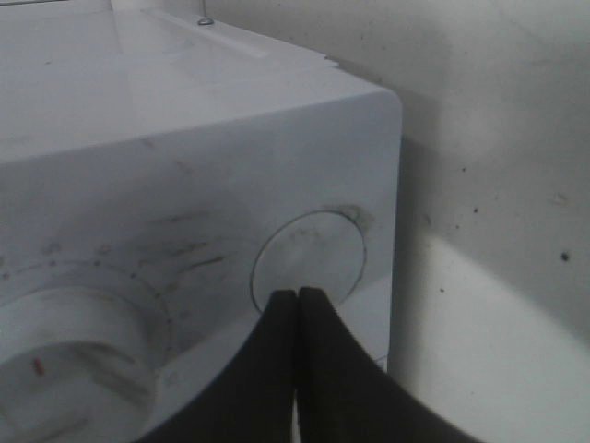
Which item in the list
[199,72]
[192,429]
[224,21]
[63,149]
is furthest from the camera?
[224,21]

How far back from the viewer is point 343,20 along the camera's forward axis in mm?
170

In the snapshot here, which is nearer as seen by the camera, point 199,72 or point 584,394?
point 584,394

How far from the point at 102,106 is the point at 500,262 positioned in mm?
110

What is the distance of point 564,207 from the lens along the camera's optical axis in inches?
4.12

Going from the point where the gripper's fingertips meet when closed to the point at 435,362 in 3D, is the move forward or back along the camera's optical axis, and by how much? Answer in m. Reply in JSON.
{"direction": "forward", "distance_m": 0.046}

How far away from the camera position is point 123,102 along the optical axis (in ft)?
0.372

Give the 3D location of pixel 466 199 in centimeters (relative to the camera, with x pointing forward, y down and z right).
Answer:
(13.3, -0.1, 4.9)

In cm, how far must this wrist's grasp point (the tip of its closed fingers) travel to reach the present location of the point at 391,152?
5.2

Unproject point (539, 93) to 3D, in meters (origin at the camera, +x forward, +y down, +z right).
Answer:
(0.104, -0.025, 0.055)

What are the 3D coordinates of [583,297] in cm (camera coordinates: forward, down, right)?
(10.6, 2.1, 6.6)

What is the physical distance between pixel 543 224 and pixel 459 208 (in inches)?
1.08

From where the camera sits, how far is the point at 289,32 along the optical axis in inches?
8.36

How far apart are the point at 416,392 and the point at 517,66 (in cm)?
13.0

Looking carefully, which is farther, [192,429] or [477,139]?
[477,139]

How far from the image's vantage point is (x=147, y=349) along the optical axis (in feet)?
0.343

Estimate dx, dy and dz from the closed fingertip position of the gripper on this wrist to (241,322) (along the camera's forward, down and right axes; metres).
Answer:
(0.003, 0.000, -0.014)

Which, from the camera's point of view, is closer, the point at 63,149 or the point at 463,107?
the point at 63,149

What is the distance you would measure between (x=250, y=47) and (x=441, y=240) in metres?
0.100

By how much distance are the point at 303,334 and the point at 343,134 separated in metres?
0.049

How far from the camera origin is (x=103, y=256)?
0.099 meters

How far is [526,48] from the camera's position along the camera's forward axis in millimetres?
104

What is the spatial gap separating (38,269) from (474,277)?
114mm

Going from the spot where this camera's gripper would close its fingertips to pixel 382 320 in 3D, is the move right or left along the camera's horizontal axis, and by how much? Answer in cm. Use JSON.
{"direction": "right", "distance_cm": 2.8}

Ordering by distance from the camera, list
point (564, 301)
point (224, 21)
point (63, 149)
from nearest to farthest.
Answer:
point (63, 149), point (564, 301), point (224, 21)

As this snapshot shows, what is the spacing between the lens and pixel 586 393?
0.111 m

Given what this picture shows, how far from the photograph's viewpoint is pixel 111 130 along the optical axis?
9.7 cm
